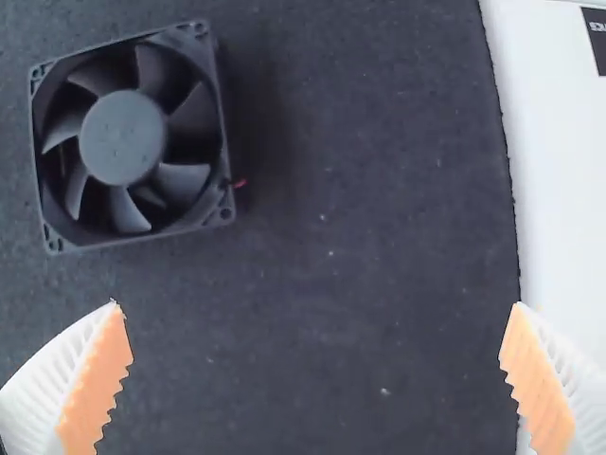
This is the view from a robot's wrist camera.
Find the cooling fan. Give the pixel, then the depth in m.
(132, 137), 0.215 m
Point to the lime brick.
This photo doesn't show any lime brick.
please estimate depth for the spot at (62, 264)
0.249 m
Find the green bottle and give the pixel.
This image doesn't seem to have a green bottle in it.
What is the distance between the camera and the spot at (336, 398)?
0.265 m
